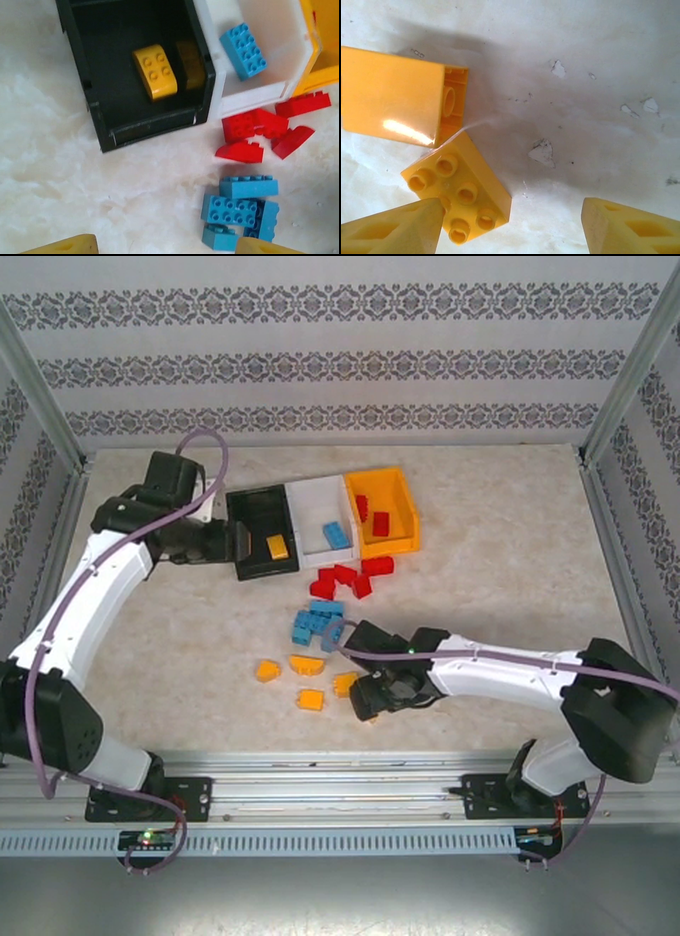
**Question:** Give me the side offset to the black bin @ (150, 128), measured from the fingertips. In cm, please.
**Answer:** left 1.7 cm

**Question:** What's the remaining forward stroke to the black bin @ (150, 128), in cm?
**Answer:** 17.7 cm

